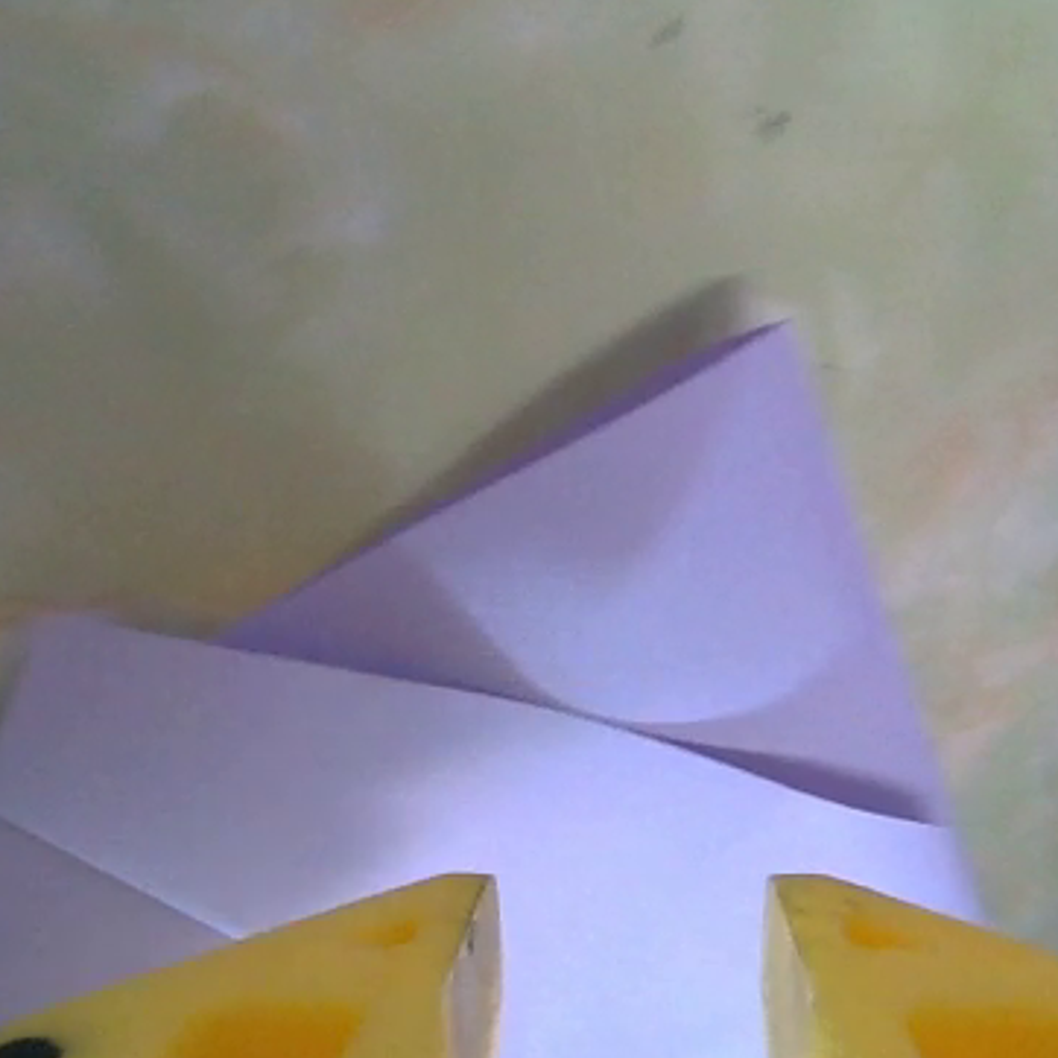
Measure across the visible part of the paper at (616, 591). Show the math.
Actual size ≈ 3.6 cm
Edges: (585, 714), (672, 371)
Size in the image = √((672 − 585)² + (714 − 371)²) = 354 px
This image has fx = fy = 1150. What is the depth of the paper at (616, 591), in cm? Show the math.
Distance from the camera = focal length × actual size ÷ size in the image = 1150 × 3.6 ÷ 354 = 11.7 cm
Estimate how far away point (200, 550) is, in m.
0.089
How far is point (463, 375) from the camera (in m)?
0.101
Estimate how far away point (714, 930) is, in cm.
13.7
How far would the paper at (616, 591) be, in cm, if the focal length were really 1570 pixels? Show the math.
Distance from the camera = focal length × actual size ÷ size in the image = 1570 × 3.6 ÷ 354 = 16.0 cm
